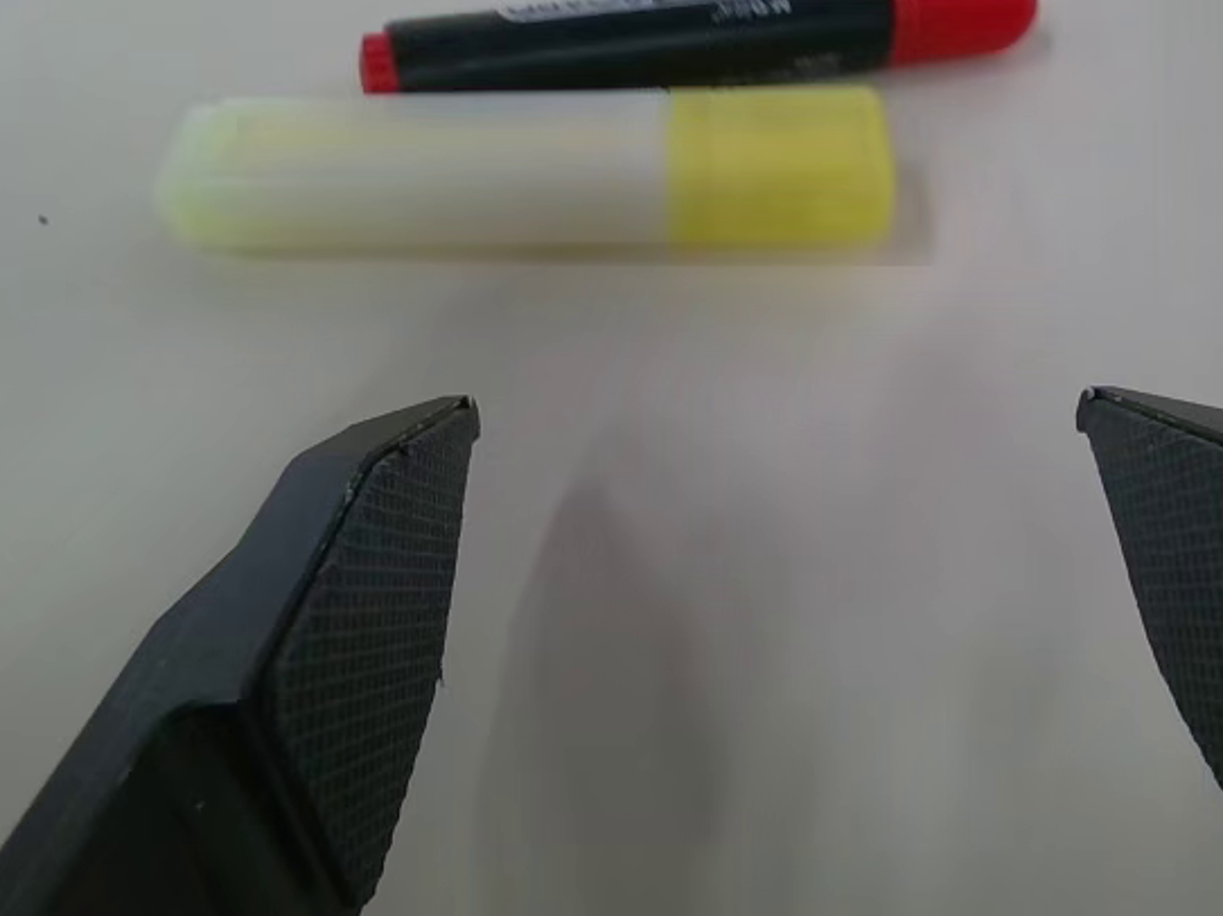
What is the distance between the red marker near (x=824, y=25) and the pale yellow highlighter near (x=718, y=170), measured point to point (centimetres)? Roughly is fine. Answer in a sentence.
The straight-line distance between the red marker near (x=824, y=25) and the pale yellow highlighter near (x=718, y=170) is 5 centimetres.
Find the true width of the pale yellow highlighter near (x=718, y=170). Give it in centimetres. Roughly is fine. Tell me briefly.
The pale yellow highlighter near (x=718, y=170) is roughly 3 centimetres across.
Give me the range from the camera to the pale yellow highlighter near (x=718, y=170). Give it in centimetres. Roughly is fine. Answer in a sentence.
The pale yellow highlighter near (x=718, y=170) has a depth from the camera of 14 centimetres.
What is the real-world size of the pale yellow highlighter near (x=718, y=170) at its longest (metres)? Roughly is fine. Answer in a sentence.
The estimated length of the pale yellow highlighter near (x=718, y=170) is 0.12 metres.
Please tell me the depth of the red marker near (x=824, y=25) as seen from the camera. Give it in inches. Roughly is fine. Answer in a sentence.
Seen from the camera, the red marker near (x=824, y=25) lies at a depth of 7 inches.
